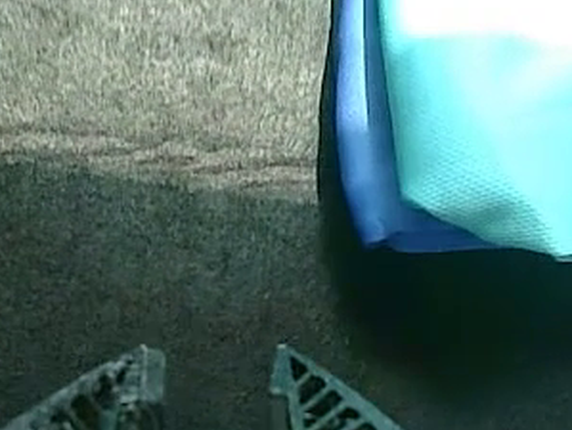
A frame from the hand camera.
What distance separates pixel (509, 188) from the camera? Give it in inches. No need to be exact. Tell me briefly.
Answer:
The depth of pixel (509, 188) is 9 inches.
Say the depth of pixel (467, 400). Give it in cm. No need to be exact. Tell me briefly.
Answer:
Looking through the camera, pixel (467, 400) is about 29 centimetres away.
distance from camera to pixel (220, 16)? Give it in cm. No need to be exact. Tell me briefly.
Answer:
Pixel (220, 16) sits 30 centimetres from the camera.
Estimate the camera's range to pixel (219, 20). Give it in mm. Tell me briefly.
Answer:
Seen from the camera, pixel (219, 20) lies at a depth of 296 millimetres.
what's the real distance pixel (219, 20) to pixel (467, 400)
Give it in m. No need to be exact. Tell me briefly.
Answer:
In the real scene, pixel (219, 20) and pixel (467, 400) are separated by 0.15 metres, point to point.
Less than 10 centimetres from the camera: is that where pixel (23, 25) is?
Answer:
No.
